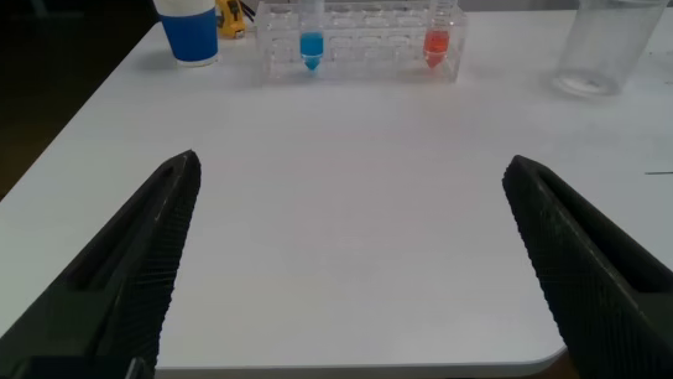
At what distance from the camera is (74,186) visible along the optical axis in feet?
1.105

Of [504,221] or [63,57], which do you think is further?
[63,57]

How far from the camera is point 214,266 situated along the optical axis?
275 mm

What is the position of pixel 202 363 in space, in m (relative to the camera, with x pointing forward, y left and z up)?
(0.225, 0.076, -0.099)

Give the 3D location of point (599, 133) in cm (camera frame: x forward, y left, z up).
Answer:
(40.7, -26.0, 5.6)

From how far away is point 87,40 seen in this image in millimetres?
2473

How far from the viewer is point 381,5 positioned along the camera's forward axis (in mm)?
485

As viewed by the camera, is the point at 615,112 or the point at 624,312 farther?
the point at 615,112

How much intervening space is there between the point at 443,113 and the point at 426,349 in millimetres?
268

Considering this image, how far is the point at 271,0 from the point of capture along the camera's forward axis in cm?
131.3

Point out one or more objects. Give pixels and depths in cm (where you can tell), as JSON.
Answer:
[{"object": "beaker", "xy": [610, 35]}, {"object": "blue-and-white paper cup", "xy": [184, 21], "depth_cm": 46.8}]

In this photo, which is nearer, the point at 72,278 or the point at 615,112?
the point at 72,278

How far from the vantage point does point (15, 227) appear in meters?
0.300

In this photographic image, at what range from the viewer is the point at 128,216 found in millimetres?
86

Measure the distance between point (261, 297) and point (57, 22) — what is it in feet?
10.977

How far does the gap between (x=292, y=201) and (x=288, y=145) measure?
79 mm

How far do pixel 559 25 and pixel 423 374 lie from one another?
23.48 inches

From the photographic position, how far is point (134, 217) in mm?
87
